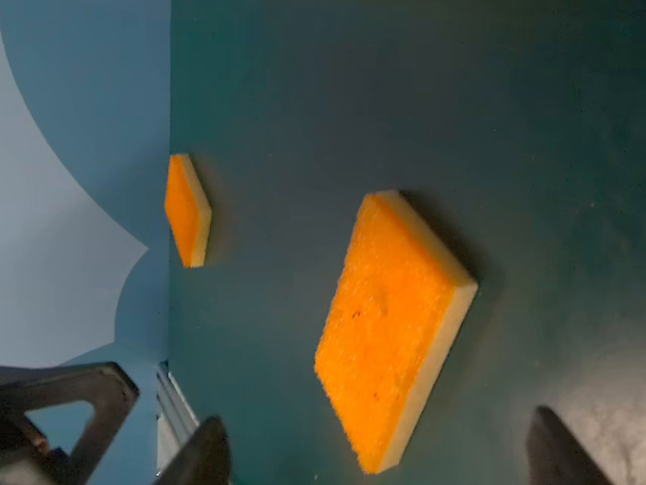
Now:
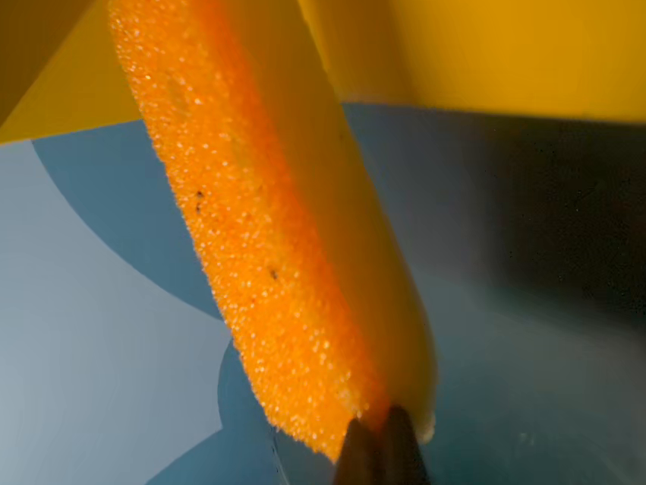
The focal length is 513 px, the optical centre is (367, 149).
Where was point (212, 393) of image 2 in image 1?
[111, 305]
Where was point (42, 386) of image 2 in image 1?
out of view
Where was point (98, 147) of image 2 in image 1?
[59, 50]
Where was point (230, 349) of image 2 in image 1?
[137, 267]
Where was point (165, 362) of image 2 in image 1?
[73, 264]
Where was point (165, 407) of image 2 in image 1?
[63, 309]
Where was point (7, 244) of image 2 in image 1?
out of view
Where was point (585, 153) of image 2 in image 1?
out of view
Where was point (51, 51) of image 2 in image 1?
out of view
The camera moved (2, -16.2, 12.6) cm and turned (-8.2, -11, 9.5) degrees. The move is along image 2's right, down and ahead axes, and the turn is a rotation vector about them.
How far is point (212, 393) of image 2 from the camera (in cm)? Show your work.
Same point in image 1: (111, 305)
Lens distortion: small, but non-square pixels can throw off triangulation
Depth ≈ 69.3 cm
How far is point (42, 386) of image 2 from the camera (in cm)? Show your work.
Same point in image 1: out of view, so can't triangulate
Depth ≈ 61.3 cm
